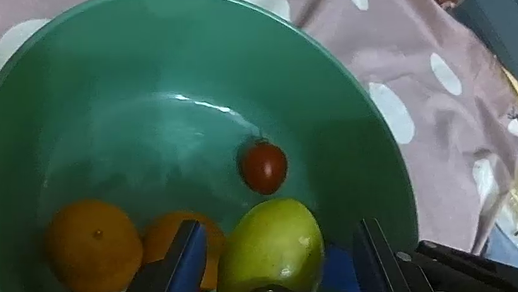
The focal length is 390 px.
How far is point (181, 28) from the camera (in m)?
0.202
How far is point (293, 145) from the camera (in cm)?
25.2
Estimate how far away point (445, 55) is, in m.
0.557
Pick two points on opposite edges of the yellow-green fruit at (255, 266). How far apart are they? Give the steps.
True span ≈ 3.8 cm
Endpoints: (217, 289), (319, 229)
Span in the image = sqrt((319 - 217)^2 + (289 - 229)^2) = 118 px
